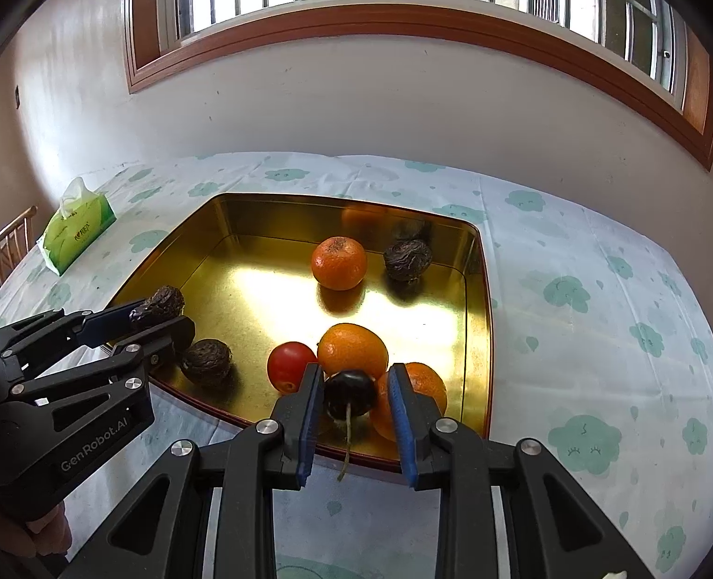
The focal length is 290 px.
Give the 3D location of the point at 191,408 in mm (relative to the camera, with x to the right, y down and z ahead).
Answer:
(-104, 75, 149)

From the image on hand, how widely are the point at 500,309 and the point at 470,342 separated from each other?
0.055 meters

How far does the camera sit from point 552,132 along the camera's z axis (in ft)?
1.245

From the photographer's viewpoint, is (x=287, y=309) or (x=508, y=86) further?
(x=508, y=86)

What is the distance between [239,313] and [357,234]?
11.7 cm

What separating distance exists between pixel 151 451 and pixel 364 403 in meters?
0.143

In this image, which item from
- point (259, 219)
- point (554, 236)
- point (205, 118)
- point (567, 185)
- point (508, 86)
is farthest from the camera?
point (205, 118)

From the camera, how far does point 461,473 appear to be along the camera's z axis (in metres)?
0.055

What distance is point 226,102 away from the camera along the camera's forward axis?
0.515 metres

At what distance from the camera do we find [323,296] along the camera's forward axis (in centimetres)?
21.7

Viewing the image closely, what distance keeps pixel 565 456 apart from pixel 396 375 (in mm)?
137

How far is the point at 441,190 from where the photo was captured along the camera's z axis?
1.141 ft

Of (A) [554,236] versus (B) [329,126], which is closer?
(A) [554,236]

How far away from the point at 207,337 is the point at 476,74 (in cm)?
54.8

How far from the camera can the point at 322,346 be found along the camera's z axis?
156mm

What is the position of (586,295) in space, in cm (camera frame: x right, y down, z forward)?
(23.0, 0.3, 22.0)

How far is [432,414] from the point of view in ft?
0.270

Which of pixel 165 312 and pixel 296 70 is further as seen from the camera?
pixel 296 70

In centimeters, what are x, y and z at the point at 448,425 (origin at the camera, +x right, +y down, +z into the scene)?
(2.7, 4.0, 7.4)

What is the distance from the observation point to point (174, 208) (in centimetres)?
33.1

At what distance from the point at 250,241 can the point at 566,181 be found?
56.9 cm

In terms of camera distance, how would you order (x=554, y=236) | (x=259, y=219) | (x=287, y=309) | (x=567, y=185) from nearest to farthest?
1. (x=287, y=309)
2. (x=259, y=219)
3. (x=554, y=236)
4. (x=567, y=185)

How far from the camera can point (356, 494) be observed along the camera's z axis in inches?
4.72
